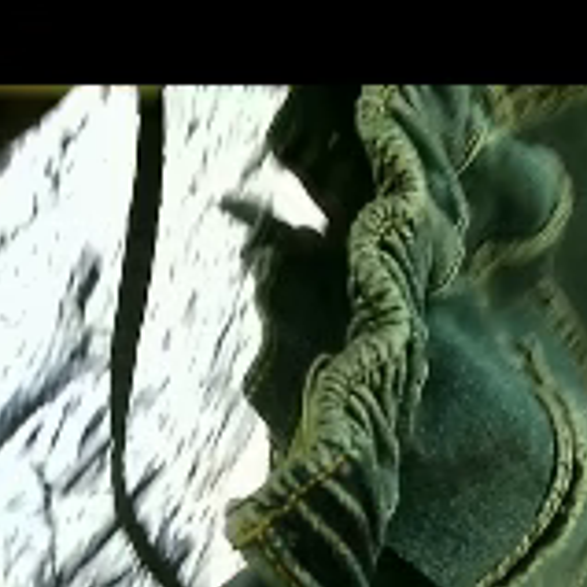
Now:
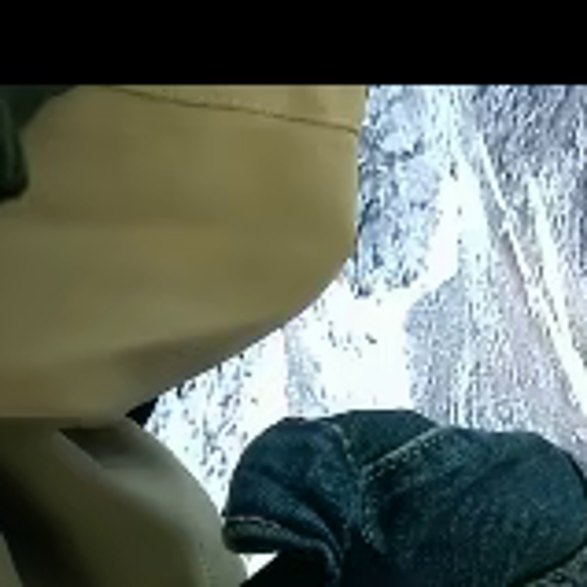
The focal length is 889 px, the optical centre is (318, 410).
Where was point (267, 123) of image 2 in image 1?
out of view
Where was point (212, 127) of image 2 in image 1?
out of view
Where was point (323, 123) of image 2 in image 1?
out of view
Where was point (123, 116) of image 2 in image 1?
out of view
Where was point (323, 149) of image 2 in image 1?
out of view
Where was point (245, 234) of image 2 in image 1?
out of view
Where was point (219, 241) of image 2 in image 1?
out of view
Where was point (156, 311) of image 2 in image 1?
out of view
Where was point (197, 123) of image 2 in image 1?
out of view
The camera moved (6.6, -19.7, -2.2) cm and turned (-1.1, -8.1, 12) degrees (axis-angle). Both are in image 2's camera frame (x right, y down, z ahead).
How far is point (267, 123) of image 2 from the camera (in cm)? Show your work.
In image 1: out of view, so can't triangulate
Depth by eye ≈ 22.1 cm
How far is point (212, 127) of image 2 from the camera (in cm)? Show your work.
In image 1: out of view, so can't triangulate
Depth by eye ≈ 21.6 cm
